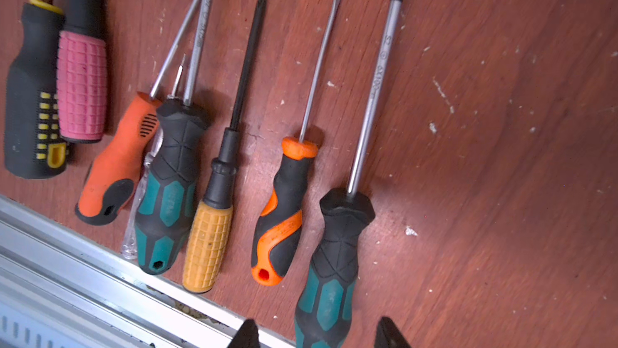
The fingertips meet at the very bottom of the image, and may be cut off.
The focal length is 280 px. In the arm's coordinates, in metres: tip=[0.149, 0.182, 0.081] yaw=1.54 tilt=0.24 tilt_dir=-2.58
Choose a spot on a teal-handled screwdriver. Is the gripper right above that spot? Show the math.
Teal-handled screwdriver: pixel (332, 277)
Spot straight below the gripper: (338, 254)
Error right in the image ≈ -0.004 m
Error up in the image ≈ -0.011 m
Image right, in the arm's axes = (cos(yaw), sin(yaw)) = (cos(1.54), sin(1.54)) = (0.031, 1.000)
Image up, in the arm's axes = (-sin(yaw), cos(yaw)) = (-1.000, 0.031)
Move = error right · image right + error up · image up = -0.004 · (0.031, 1.000) + (-0.011) · (-1.000, 0.031) = (0.011, -0.004) m
New position = tip + move = (0.149, 0.182) + (0.011, -0.004) = (0.160, 0.178) m
Length of the move = √(0.011² + (-0.004)²) = 0.012 m
Lined up (within 0.02 m)? 0.012 < 0.02, so yes
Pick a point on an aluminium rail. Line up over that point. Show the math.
Aluminium rail: pixel (63, 233)
Spot straight below the gripper: (338, 254)
Error right in the image ≈ -0.202 m
Error up in the image ≈ -0.015 m (measured parallel to the ground, though from here the point appears above the landing spot)
Image right, in the arm's axes = (cos(yaw), sin(yaw)) = (cos(1.54), sin(1.54)) = (0.031, 1.000)
Image up, in the arm's axes = (-sin(yaw), cos(yaw)) = (-1.000, 0.031)
Move = error right · image right + error up · image up = -0.202 · (0.031, 1.000) + (-0.015) · (-1.000, 0.031) = (0.009, -0.202) m
New position = tip + move = (0.149, 0.182) + (0.009, -0.202) = (0.158, -0.020) m
Length of the move = √(0.009² + (-0.202)²) = 0.202 m
Lined up before the move (within 0.02 m)? 0.202 ≥ 0.02, so no
